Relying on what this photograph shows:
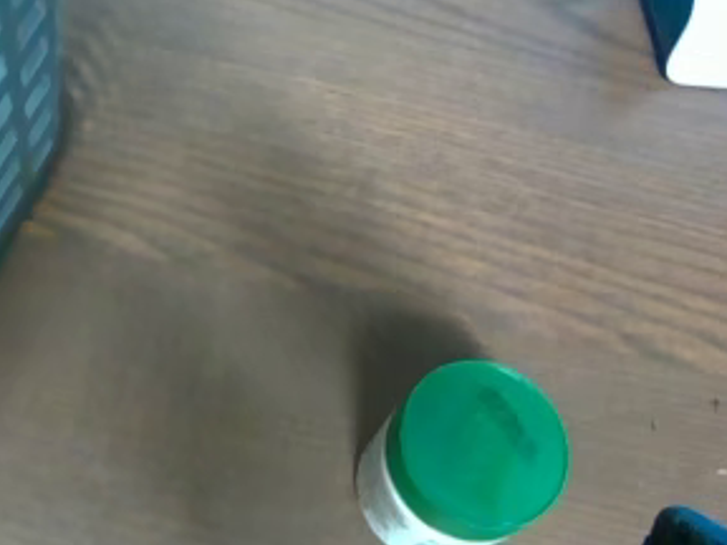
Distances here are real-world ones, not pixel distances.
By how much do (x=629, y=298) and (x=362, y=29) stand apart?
227mm

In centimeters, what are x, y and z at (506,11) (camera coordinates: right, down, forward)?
(9.1, -17.1, 55.2)

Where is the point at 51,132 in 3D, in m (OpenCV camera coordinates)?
(-0.151, -0.068, 0.379)

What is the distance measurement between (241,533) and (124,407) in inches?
3.16

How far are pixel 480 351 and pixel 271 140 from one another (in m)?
0.166

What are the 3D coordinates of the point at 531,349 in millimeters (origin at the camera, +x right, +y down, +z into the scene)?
(84, 40, 440)

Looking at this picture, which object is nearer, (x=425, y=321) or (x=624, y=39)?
(x=425, y=321)

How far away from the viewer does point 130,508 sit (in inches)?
14.25

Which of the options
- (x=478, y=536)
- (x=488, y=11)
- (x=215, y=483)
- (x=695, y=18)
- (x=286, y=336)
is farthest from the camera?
(x=488, y=11)

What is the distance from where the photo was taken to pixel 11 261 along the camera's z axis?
1.319ft

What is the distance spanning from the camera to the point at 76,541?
0.350 meters

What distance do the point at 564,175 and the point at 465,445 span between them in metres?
0.228

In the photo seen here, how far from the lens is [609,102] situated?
1.744 feet

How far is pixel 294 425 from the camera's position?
395 millimetres

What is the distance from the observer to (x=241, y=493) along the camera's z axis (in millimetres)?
375

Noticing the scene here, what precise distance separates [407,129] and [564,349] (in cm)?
15.3

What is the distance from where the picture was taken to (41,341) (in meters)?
0.387

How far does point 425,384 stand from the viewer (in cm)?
32.8

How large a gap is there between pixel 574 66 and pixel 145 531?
1.252 feet

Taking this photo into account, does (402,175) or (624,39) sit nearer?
(402,175)

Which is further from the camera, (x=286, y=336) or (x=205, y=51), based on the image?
(x=205, y=51)

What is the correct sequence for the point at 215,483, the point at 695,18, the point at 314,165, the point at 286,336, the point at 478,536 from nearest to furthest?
the point at 478,536
the point at 215,483
the point at 286,336
the point at 314,165
the point at 695,18

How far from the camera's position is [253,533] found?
0.369 metres
